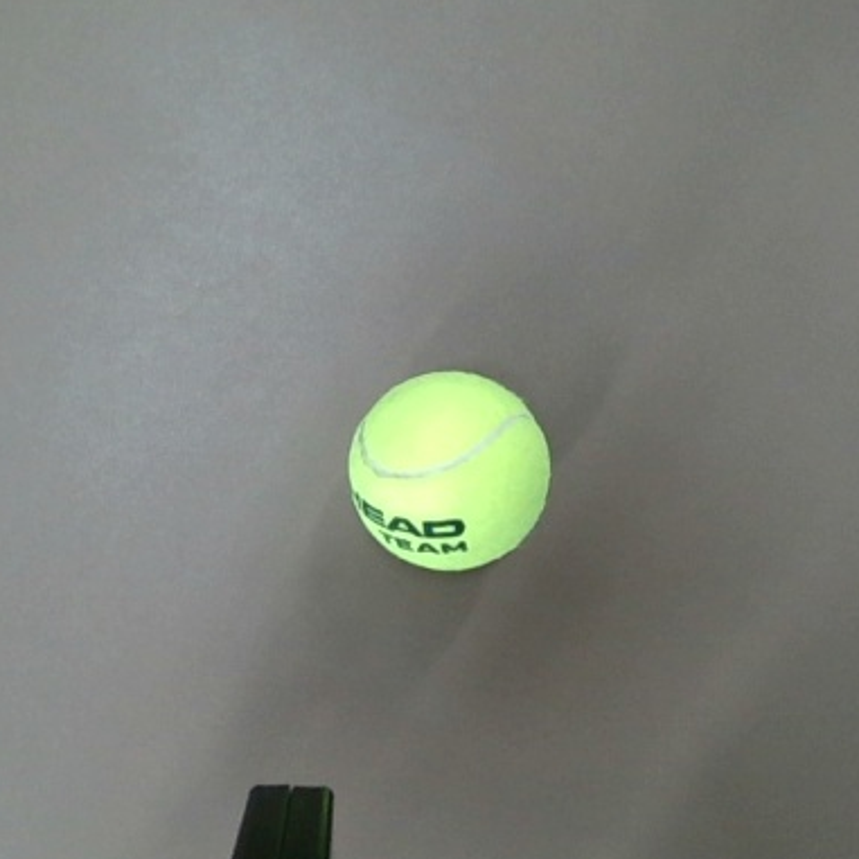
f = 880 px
Prompt: Does the yellow-green tennis ball measure less than 11cm from side to side?
Options: No | Yes
Response: Yes

Prompt: i need the depth for the yellow-green tennis ball
Options: 26.5cm | 12.1cm
Response: 26.5cm

